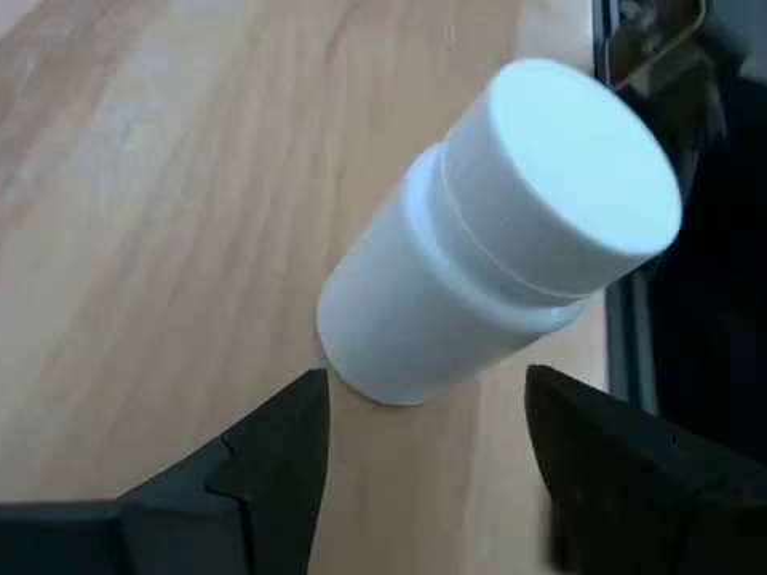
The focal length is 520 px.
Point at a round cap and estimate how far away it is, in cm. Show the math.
Position in the image: (558, 174)
Endpoints: (477, 101), (640, 263)
Span in the image = √((640 − 477)² + (263 − 101)²) = 230 px
Physical span ≈ 3.3 cm
Depth = focal length × physical span / span in the image = 520 × 3.3 / 230 = 7.5 cm
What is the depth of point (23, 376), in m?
0.10
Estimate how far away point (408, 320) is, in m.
0.10
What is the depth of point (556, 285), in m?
0.08
